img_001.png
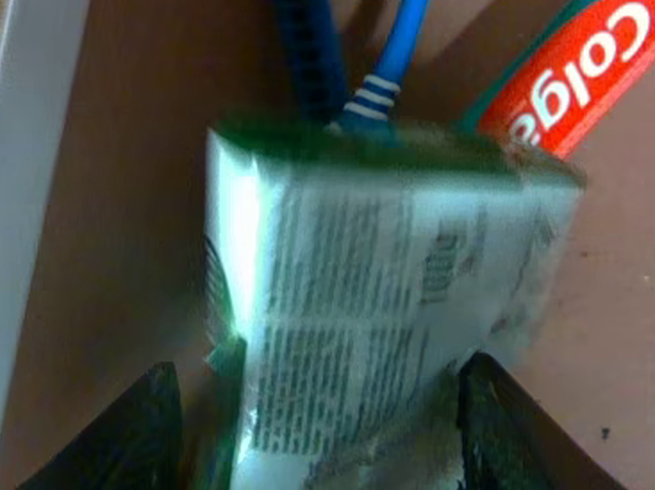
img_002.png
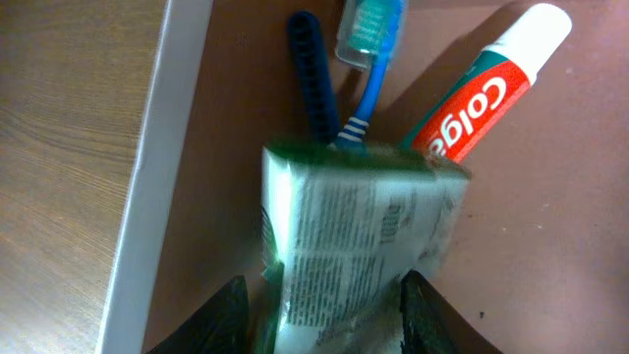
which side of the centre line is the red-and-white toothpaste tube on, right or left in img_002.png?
Right.
